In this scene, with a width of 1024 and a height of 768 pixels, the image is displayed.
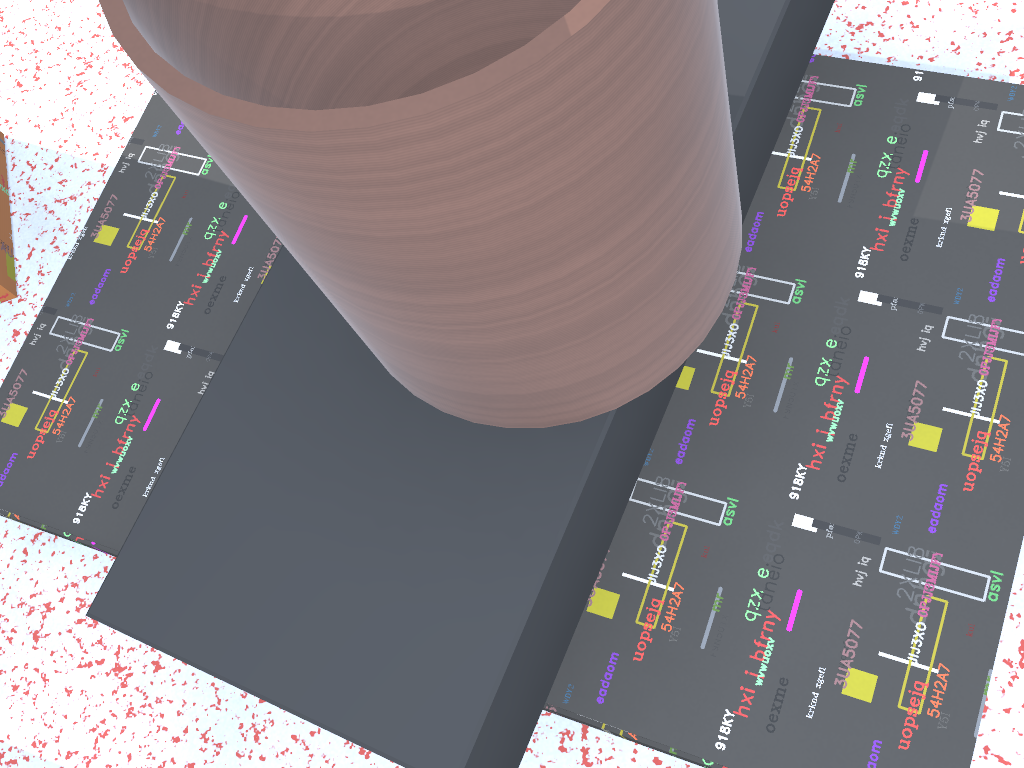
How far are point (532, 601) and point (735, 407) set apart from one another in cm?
7.2

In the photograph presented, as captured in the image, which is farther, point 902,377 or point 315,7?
point 902,377

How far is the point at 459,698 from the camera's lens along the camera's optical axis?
0.703ft

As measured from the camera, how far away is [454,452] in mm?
233

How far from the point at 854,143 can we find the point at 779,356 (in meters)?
0.06

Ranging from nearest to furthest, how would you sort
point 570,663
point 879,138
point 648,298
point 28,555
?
point 648,298 < point 570,663 < point 879,138 < point 28,555

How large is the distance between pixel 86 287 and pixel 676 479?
6.54 inches

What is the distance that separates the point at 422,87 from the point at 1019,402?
5.53 inches

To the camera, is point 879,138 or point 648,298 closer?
point 648,298

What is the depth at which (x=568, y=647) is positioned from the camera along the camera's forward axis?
0.25m

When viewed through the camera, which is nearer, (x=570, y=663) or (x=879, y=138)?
(x=570, y=663)

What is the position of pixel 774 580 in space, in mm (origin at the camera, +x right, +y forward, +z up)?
(54, 247, -41)

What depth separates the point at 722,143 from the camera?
0.644 ft

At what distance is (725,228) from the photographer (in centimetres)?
21.3

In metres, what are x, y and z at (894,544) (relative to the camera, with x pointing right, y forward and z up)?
(0.078, 0.244, -0.033)

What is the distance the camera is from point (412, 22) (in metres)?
0.23

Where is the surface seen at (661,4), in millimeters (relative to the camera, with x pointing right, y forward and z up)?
(19, 149, 47)

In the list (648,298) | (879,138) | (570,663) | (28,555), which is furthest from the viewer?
(28,555)

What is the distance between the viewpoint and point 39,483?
298 millimetres

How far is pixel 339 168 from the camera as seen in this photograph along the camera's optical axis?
0.15 m

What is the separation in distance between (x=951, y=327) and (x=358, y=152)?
0.16 metres

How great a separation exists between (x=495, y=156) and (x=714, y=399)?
12.9 cm

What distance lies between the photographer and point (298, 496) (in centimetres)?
23.7
